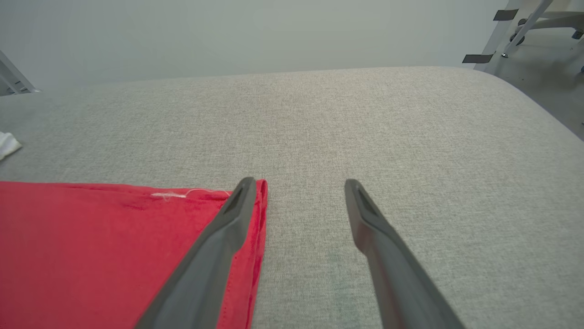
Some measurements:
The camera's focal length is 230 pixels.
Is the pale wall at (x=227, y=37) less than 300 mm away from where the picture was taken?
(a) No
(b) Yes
a
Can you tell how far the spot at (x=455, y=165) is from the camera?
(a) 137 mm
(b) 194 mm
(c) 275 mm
b
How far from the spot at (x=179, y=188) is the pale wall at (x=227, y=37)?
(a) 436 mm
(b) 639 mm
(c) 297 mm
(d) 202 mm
a
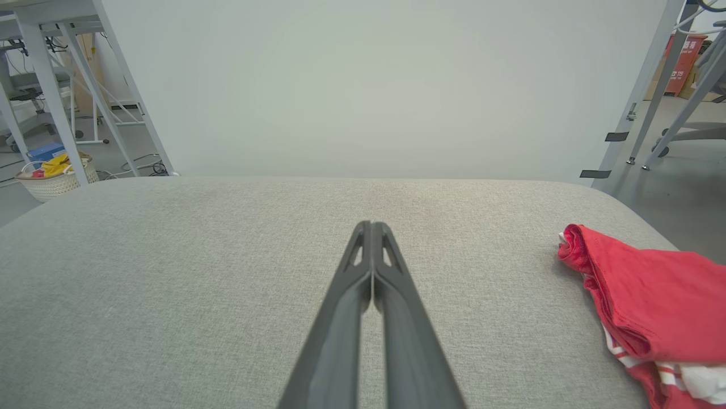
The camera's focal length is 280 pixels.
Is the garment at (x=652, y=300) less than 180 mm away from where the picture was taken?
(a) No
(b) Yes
a
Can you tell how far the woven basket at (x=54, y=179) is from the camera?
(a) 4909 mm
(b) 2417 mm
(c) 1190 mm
c
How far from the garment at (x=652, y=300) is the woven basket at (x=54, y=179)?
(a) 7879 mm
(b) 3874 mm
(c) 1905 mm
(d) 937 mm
c
